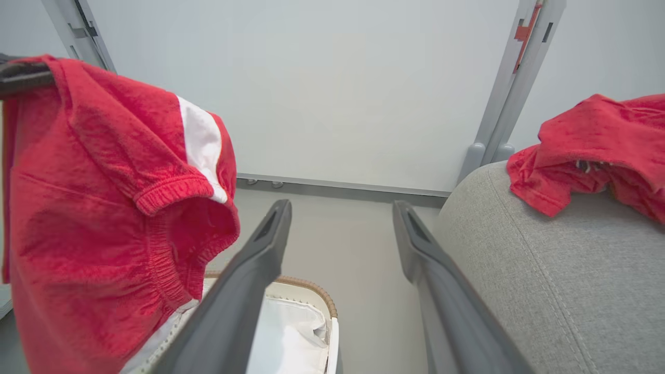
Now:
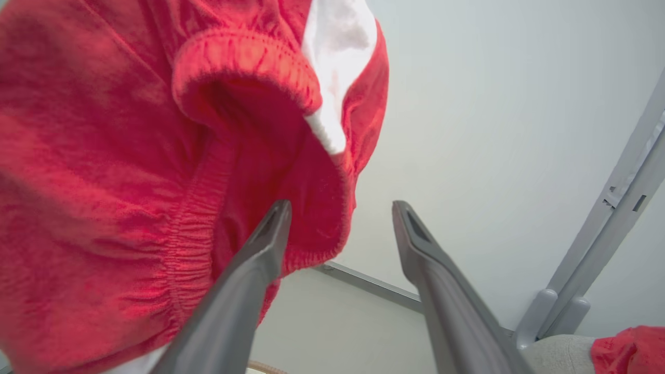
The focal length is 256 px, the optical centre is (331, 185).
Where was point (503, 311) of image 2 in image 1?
[440, 177]
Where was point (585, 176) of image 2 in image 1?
[495, 16]
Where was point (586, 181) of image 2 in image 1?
[497, 20]
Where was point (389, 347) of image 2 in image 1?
[347, 234]
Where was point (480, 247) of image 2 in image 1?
[411, 119]
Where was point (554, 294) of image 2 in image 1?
[481, 146]
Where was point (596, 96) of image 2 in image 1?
out of view
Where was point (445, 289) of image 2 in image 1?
on the gripper
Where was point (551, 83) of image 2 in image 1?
out of view
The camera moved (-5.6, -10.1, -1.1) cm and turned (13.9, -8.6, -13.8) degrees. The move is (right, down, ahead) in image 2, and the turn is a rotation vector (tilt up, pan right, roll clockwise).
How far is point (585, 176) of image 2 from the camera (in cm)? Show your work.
Match in image 1: (495, 16)
Lens distortion: too large to triangulate
Depth ≈ 48.3 cm
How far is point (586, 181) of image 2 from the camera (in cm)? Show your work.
Match in image 1: (497, 20)
Lens distortion: too large to triangulate
Depth ≈ 48.4 cm
